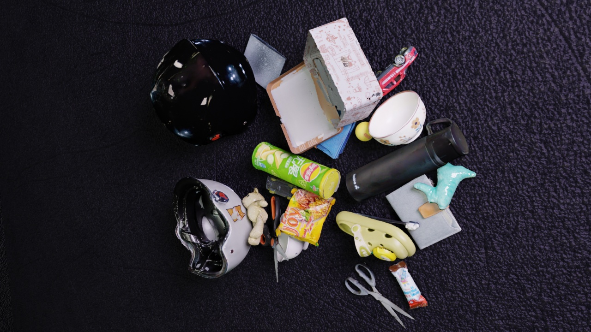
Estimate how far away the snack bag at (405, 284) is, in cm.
90.8
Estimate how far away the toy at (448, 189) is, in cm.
79.8
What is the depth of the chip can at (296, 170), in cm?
99.7
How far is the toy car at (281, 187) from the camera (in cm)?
105.3
